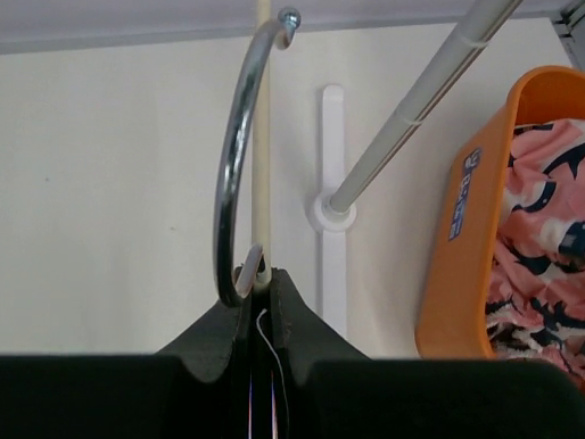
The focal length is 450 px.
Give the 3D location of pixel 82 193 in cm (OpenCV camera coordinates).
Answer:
(-25.2, -3.1, 52.0)

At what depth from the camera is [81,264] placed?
49.4cm

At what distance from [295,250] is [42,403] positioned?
52.3cm

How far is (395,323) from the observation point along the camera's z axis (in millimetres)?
551

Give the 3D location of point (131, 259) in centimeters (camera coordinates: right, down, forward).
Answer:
(-18.8, 4.7, 50.8)

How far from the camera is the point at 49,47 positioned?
57.8 centimetres

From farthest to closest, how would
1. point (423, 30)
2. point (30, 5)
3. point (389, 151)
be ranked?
point (423, 30) → point (30, 5) → point (389, 151)

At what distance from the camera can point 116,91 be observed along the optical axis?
57.2 cm

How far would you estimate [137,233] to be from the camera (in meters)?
0.519

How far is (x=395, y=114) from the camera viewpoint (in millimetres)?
342

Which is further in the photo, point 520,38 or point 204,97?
point 520,38

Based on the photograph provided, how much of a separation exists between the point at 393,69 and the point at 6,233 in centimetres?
57.0

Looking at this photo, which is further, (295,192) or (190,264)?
(295,192)

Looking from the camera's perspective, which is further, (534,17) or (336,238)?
(534,17)

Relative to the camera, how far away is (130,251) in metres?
0.510

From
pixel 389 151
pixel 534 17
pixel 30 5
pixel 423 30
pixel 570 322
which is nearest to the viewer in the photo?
pixel 389 151

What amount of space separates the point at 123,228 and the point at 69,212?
0.065 m

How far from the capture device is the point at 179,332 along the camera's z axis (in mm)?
494

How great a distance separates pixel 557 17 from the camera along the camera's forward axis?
0.819 m

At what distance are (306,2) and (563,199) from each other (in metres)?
0.432

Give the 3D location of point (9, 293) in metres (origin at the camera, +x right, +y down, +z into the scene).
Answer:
(-0.311, 0.082, 0.468)

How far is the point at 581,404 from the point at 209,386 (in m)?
0.030

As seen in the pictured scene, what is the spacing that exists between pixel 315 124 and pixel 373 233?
17.1 centimetres
